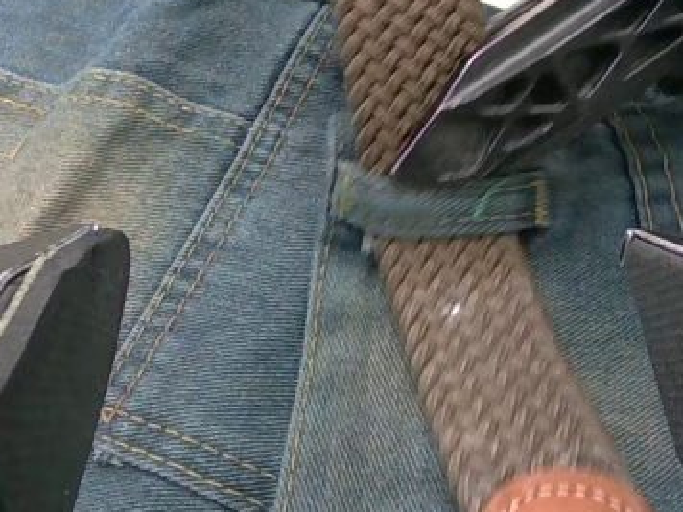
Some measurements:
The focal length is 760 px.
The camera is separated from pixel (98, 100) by 19.6 cm.
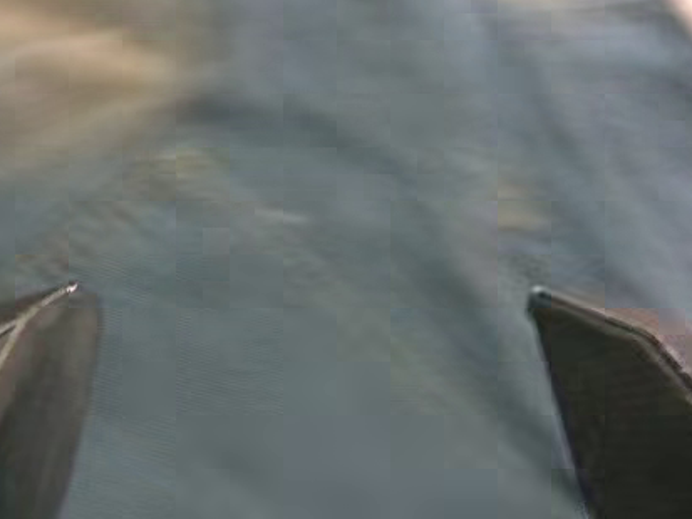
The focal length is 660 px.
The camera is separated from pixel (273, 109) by 25.6 cm.
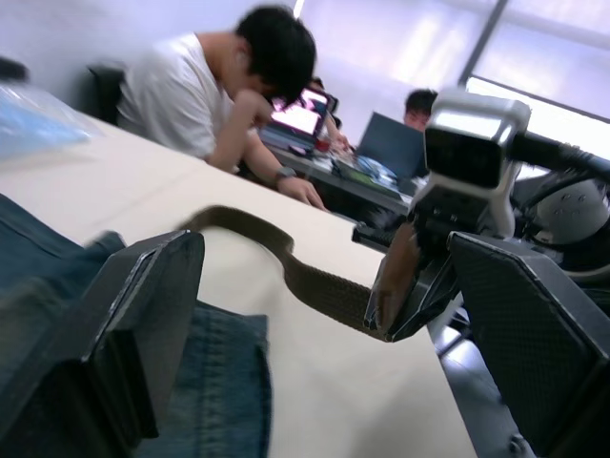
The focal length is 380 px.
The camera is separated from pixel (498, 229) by 21.4 cm.
